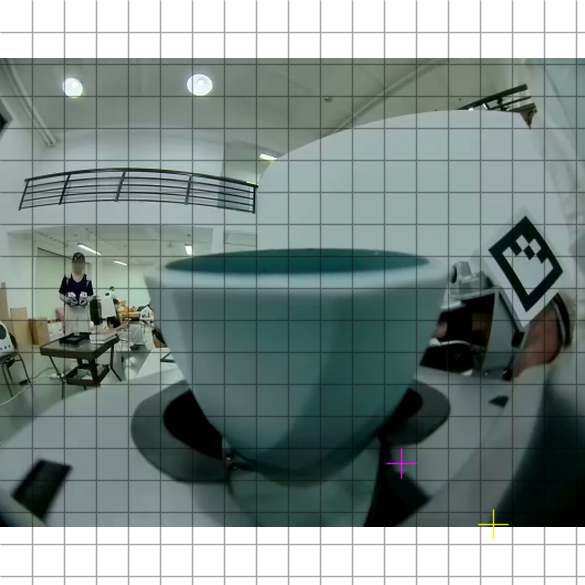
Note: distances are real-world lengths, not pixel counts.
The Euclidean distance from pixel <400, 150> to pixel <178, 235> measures 4.71 metres.
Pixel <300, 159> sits 2.02 metres from the camera.
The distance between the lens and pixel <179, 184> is 2.78 metres.
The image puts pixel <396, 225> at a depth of 1.07 metres.
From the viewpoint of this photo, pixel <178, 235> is 3.66 metres away.
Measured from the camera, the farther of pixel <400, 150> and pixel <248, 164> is pixel <248, 164>.
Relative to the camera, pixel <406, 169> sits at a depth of 0.91 metres.
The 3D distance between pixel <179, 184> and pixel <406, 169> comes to 4.06 metres.
